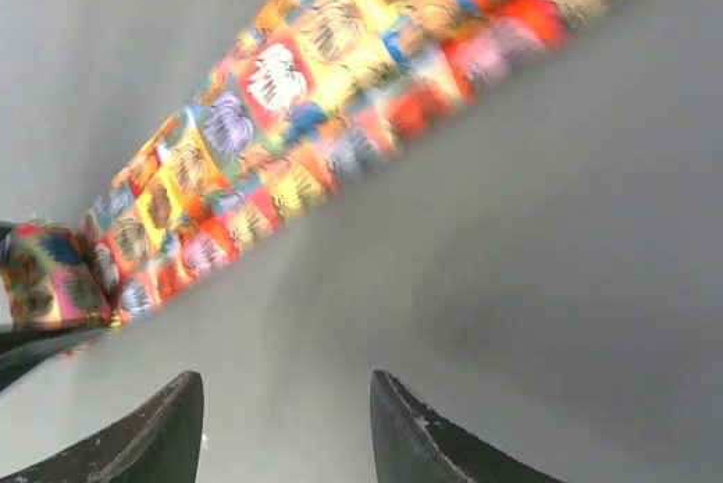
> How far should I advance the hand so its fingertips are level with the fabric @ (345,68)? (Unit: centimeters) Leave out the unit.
6.6
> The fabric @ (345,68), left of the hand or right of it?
right
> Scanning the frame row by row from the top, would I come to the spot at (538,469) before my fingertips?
no
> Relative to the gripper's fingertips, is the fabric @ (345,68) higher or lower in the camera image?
higher
